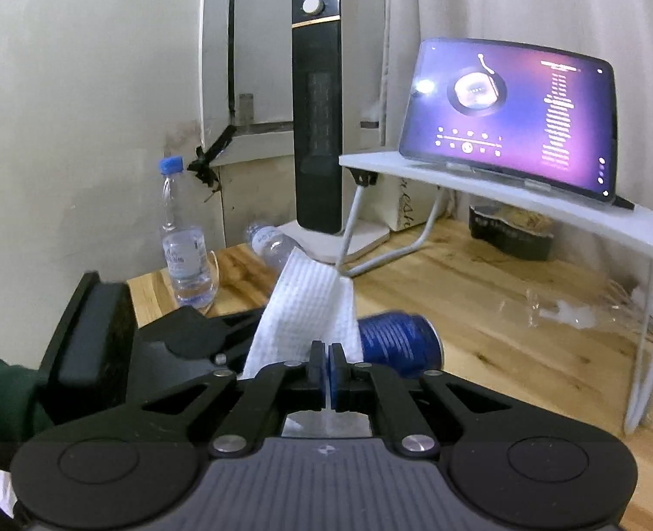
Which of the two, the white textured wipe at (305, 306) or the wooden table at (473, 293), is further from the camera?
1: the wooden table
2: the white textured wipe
1
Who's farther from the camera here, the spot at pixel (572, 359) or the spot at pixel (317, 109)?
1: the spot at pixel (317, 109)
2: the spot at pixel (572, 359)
1
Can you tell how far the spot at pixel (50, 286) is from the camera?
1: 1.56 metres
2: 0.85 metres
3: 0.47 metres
3
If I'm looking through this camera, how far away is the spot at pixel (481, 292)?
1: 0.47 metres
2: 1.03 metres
1
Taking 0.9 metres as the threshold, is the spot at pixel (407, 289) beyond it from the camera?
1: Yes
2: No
2
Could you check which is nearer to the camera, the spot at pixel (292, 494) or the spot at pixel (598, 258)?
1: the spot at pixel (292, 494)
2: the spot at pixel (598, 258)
1
